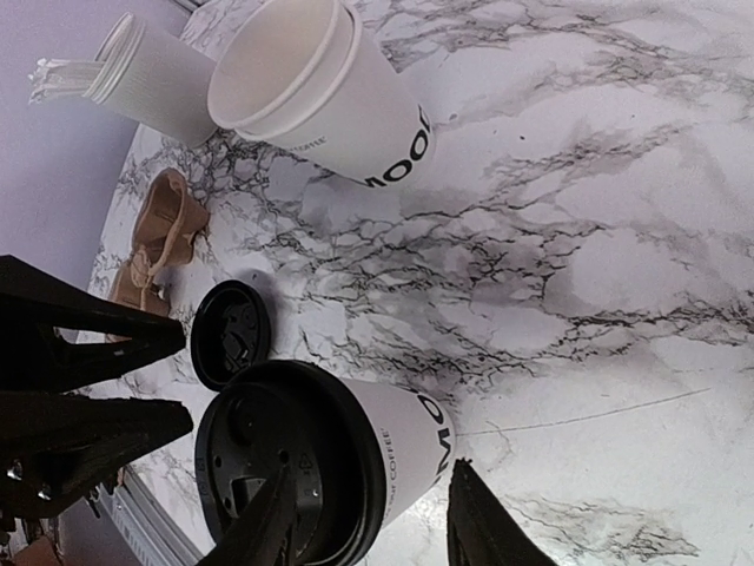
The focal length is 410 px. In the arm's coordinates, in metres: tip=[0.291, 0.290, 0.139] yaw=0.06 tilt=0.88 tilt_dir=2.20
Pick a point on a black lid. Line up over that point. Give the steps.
Black lid: pixel (231, 333)
Spot straight below the gripper: (503, 427)
Gap right in the picture ≈ -0.215 m
Gap up in the picture ≈ 0.066 m
Picture right, in the arm's axes = (cos(yaw), sin(yaw)) = (cos(0.06), sin(0.06)) = (0.998, 0.060)
Picture up, in the arm's axes = (-sin(yaw), cos(yaw)) = (-0.060, 0.998)
Move = gap right × picture right + gap up × picture up = -0.215 × (0.998, 0.060) + 0.066 × (-0.060, 0.998) = (-0.219, 0.053) m
New position = tip + move = (0.291, 0.290) + (-0.219, 0.053) = (0.072, 0.343) m
Length of the move = √((-0.219)² + 0.053²) = 0.225 m
Lined up already (within 0.02 m)? 0.225 ≥ 0.02, so no
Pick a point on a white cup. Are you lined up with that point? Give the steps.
White cup: pixel (297, 91)
Spot straight below the gripper: (503, 427)
Gap right in the picture ≈ -0.039 m
Gap up in the picture ≈ 0.141 m
Picture right, in the arm's axes = (cos(yaw), sin(yaw)) = (cos(0.06), sin(0.06)) = (0.998, 0.060)
Picture up, in the arm's axes = (-sin(yaw), cos(yaw)) = (-0.060, 0.998)
Move = gap right × picture right + gap up × picture up = -0.039 × (0.998, 0.060) + 0.141 × (-0.060, 0.998) = (-0.047, 0.138) m
New position = tip + move = (0.291, 0.290) + (-0.047, 0.138) = (0.244, 0.428) m
Length of the move = √((-0.047)² + 0.138²) = 0.146 m
Lined up (within 0.02 m)? 0.146 ≥ 0.02, so no
